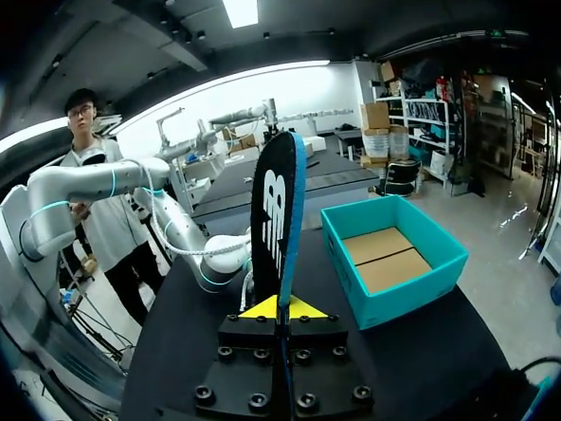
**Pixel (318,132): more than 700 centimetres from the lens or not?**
no

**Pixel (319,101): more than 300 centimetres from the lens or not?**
yes

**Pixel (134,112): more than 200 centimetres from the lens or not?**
yes

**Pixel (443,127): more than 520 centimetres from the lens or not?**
no

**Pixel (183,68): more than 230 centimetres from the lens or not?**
yes

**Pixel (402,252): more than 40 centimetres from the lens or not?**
yes

